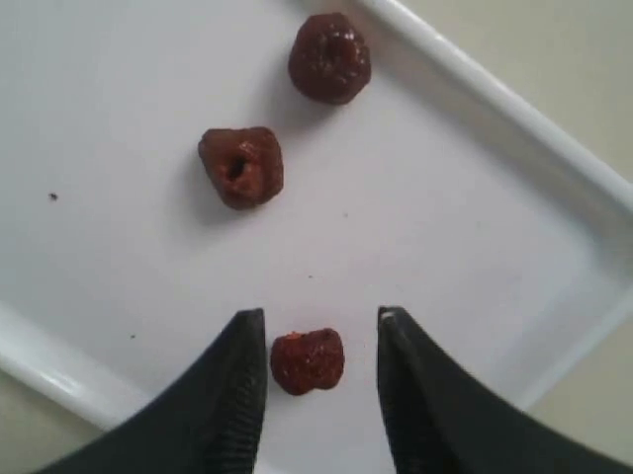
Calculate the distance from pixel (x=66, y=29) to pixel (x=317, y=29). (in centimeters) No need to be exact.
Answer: approx 9 cm
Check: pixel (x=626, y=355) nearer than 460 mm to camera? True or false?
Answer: true
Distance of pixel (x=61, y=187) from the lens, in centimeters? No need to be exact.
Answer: Depth: 18 cm.
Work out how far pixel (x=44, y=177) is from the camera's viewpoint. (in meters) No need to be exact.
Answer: About 0.18 m.
